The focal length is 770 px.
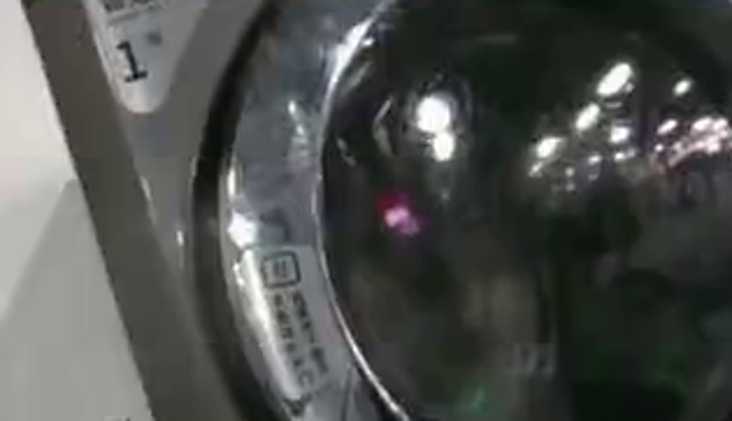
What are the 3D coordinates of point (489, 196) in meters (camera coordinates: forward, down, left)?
(0.660, -0.010, -0.098)

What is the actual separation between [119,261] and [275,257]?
12.1 centimetres

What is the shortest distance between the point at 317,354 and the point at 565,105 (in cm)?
30.5

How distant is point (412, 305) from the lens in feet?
2.028

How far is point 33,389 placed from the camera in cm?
105.6

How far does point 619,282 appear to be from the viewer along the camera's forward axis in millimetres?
670

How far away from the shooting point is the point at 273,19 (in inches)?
23.85

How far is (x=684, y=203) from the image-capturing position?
690 millimetres

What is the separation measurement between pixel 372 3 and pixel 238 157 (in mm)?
163

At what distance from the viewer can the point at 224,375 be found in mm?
546

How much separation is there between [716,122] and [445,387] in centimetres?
32.4

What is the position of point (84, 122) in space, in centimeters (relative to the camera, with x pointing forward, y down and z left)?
(57.5, -6.9, 21.8)

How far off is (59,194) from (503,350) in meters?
0.786

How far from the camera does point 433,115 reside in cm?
65.3

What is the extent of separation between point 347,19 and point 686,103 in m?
0.300

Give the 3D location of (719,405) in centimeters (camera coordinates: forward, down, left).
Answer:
(66.6, 16.1, -28.4)

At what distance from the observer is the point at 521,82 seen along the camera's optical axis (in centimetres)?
67.8

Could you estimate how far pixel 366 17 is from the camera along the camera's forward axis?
0.613 metres
